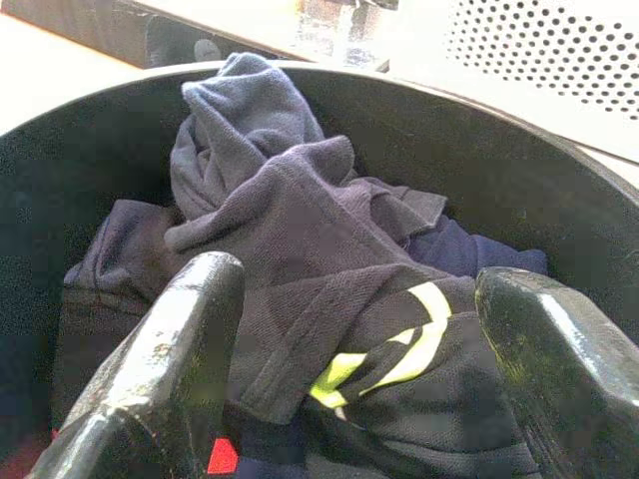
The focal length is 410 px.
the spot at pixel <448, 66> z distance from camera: 29 cm
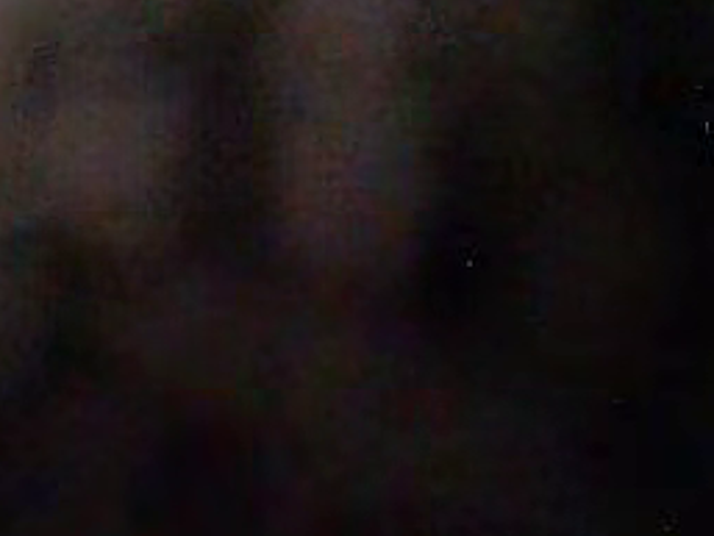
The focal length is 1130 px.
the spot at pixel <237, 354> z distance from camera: 6 cm
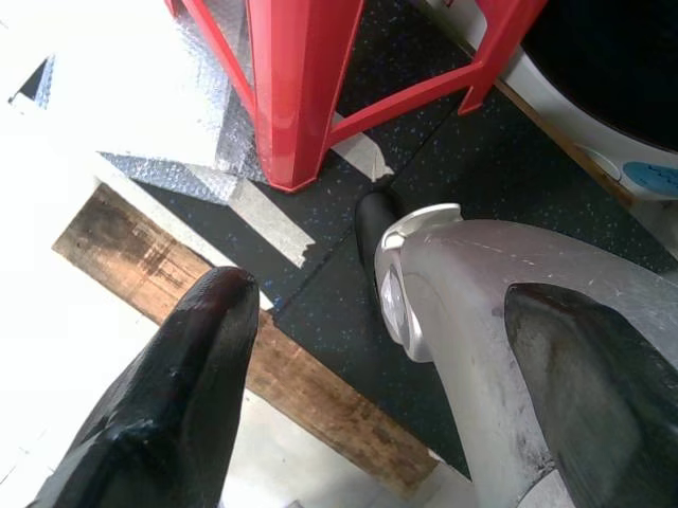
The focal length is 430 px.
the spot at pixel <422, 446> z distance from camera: 70 cm
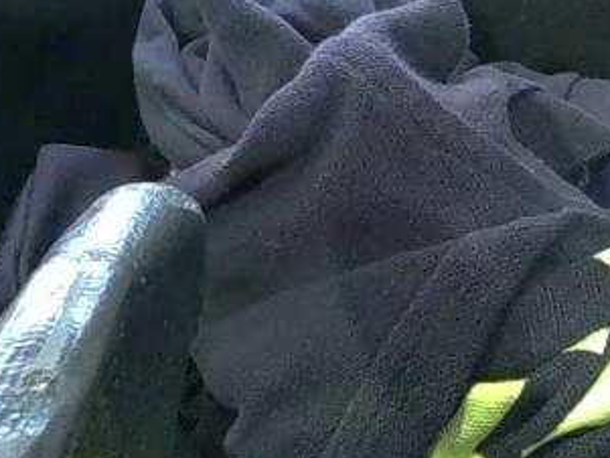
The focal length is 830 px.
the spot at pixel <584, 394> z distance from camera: 14 cm
